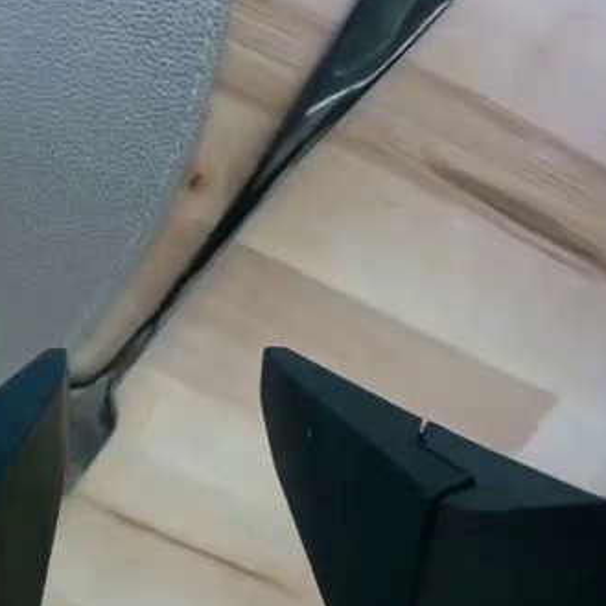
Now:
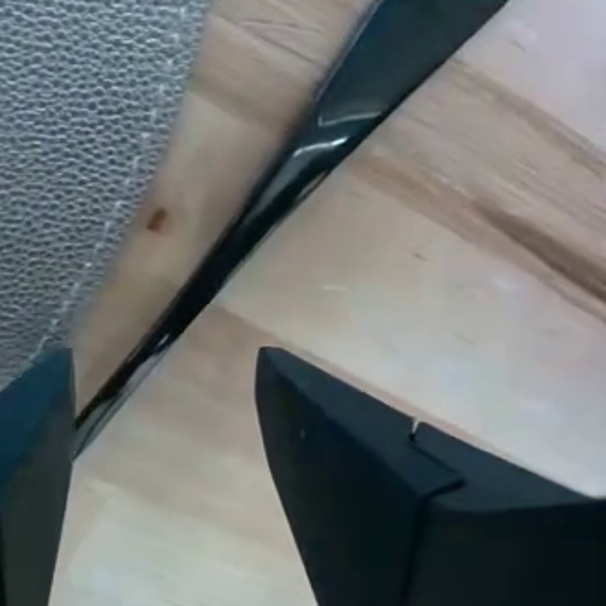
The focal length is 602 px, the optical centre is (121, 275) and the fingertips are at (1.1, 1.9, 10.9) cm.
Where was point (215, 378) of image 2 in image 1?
[244, 298]
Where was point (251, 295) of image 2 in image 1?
[264, 235]
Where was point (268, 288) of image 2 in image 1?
[276, 229]
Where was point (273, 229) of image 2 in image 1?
[277, 186]
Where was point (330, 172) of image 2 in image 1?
[317, 142]
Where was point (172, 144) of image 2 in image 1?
[202, 129]
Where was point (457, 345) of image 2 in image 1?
[424, 268]
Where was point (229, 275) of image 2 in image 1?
[245, 220]
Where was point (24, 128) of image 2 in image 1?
[103, 122]
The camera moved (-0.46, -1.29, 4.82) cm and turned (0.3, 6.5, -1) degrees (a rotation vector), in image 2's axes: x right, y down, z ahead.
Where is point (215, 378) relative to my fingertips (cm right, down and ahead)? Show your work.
In image 1: (244, 298)
Lens distortion: small
Corrected for the turn = (244, 298) rotated by (-0.3, -6.5, 1) degrees = (174, 302)
Disparity in y = 302 - 378 = -76 px
Pixels from centre = 302 - 275 = 27 px
Depth = (focal length * move down - pixels from centre * move ahead) / disparity = (602 * (-1.29) - 27 * 4.82) / (-76) = (-776.58 - 130.14) / (-76) = -906.72 / (-76) = 11.9 cm
Right of the camera = (x - centre x) * depth / focal length = (215 - 121) * 11.9 / 602 = 1.9 cm
Down from the camera = (y - centre y) * depth / focal length = (378 - 275) * 11.9 / 602 = 2.0 cm
Offset = (right, down, depth) - fingertips = (1.9, 2.0, 11.9) - (1.1, 1.9, 10.9) = (0.8, 0.1, 1.0) cm
Is that point where the fingertips would close? maybe
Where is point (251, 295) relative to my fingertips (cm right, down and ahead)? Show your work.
In image 1: (264, 235)
Lens distortion: small
Corrected for the turn = (264, 235) rotated by (-0.3, -6.5, 1) degrees = (194, 241)
Disparity in x = 194 - 251 = -57 px
Pixels from centre = 194 - 121 = 73 px
Depth = (focal length * move right - pixels from centre * move ahead) / disparity = (602 * (-0.46) - 73 * 4.82) / (-57) = (-276.92 - 351.86) / (-57) = -628.78 / (-57) = 11.0 cm
Right of the camera = (x - centre x) * depth / focal length = (251 - 121) * 11.0 / 602 = 2.4 cm
Down from the camera = (y - centre y) * depth / focal length = (295 - 275) * 11.0 / 602 = 0.4 cm
Offset = (right, down, depth) - fingertips = (2.4, 0.4, 11.0) - (1.1, 1.9, 10.9) = (1.3, -1.5, 0.1) cm
Is that point where the fingertips would close? maybe
